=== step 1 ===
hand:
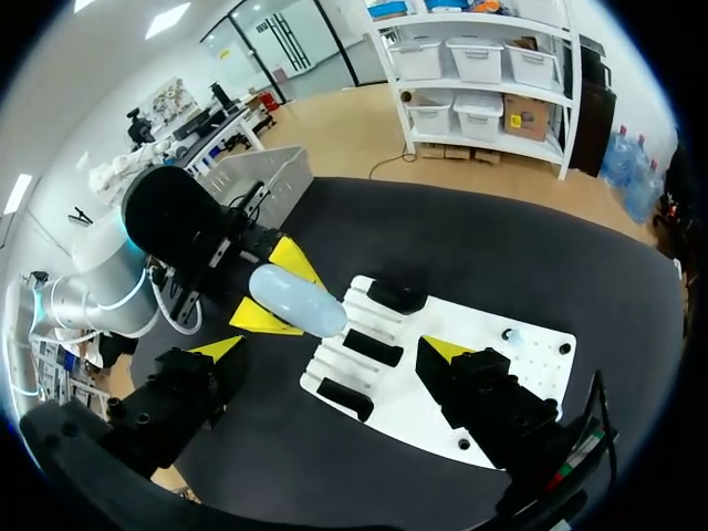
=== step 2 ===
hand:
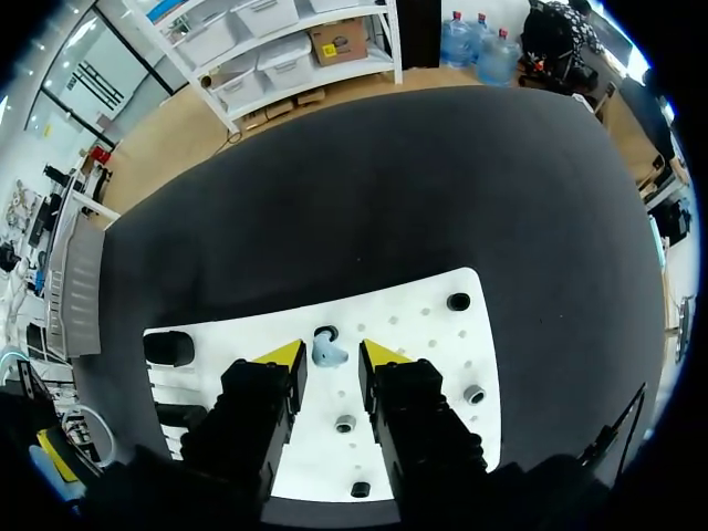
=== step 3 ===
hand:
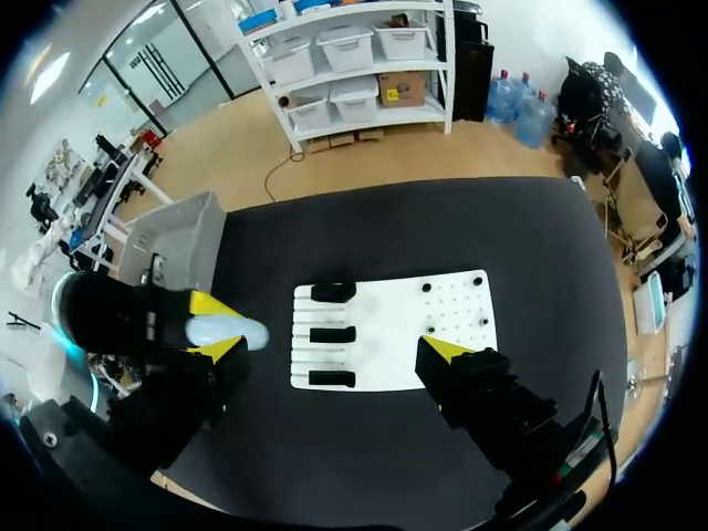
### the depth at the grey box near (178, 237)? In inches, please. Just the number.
20.2

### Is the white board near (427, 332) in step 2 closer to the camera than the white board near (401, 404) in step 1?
yes

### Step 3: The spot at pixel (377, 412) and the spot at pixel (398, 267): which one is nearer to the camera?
spot at pixel (377, 412)

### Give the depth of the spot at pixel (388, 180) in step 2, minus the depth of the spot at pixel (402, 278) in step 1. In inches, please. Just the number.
-4.6

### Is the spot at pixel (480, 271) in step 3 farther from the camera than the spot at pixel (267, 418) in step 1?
yes

